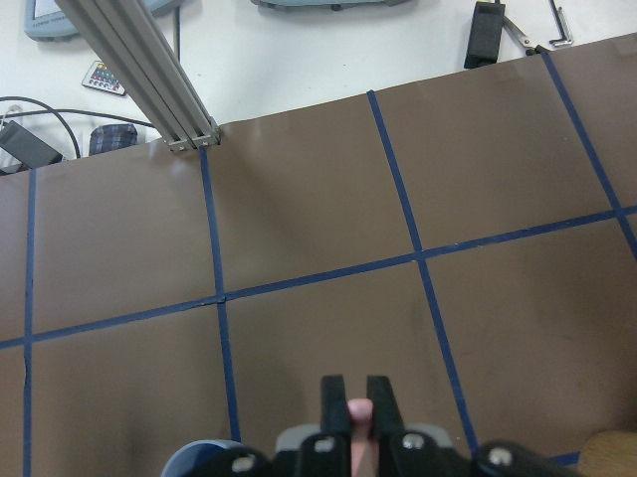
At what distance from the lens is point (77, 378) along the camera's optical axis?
53.8 centimetres

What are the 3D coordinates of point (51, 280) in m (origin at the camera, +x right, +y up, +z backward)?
(-0.340, -0.053, -0.583)

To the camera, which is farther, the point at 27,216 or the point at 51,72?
the point at 51,72

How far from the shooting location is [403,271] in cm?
53.8

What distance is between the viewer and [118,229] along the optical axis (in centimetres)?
59.7

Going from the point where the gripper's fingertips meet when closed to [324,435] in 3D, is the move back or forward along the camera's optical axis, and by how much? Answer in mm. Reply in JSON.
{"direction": "back", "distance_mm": 44}

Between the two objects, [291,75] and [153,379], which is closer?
[153,379]

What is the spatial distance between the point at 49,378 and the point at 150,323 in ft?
0.438

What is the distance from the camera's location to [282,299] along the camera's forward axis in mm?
543

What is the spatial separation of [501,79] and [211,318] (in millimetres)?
480

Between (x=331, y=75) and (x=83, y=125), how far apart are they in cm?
40.7

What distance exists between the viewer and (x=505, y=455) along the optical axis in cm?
10.4

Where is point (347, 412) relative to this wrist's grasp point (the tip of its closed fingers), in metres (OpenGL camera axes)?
(-0.004, 0.007, 0.027)

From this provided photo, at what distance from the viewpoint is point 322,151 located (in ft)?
1.972

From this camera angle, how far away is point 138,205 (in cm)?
60.5

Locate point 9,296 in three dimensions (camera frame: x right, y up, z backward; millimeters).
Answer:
(-393, -74, -582)

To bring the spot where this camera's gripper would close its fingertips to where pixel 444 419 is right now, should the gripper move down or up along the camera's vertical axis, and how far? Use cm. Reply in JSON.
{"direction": "down", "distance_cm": 13.2}

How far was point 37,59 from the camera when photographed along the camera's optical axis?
31.62 inches

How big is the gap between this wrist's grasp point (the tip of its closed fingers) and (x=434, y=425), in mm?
365

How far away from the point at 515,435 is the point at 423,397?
9.7 centimetres

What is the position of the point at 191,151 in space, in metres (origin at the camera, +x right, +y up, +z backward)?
(-0.173, 0.117, -0.620)

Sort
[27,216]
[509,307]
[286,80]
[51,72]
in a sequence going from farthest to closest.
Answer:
1. [51,72]
2. [286,80]
3. [27,216]
4. [509,307]

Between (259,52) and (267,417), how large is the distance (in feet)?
1.853

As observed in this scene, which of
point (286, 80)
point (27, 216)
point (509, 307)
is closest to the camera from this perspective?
point (509, 307)

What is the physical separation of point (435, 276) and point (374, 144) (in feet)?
0.616

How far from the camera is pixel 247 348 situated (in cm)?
52.9
